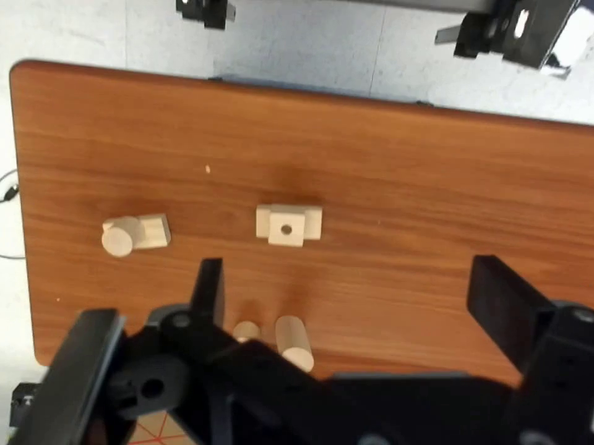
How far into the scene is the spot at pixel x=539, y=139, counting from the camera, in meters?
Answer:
0.402
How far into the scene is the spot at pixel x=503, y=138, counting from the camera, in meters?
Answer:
0.402
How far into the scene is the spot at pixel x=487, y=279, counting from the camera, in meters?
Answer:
0.152
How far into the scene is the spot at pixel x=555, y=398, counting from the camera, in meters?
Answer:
0.083
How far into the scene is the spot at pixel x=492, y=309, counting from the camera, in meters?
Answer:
0.150
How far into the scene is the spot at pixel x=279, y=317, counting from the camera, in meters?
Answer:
0.479
